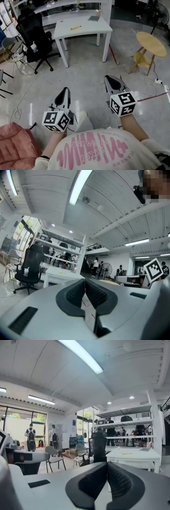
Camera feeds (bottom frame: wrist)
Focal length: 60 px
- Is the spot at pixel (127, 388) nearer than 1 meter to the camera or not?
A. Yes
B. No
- B.
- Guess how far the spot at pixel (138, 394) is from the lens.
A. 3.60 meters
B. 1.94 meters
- B.
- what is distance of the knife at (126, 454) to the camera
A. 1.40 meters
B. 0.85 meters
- B.
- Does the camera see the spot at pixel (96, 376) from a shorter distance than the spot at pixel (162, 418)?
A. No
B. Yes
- B.
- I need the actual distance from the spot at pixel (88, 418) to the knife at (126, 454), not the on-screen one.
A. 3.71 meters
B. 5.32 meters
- B.
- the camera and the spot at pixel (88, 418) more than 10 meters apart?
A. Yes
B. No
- B.
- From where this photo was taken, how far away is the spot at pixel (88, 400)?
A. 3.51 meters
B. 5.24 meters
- A.
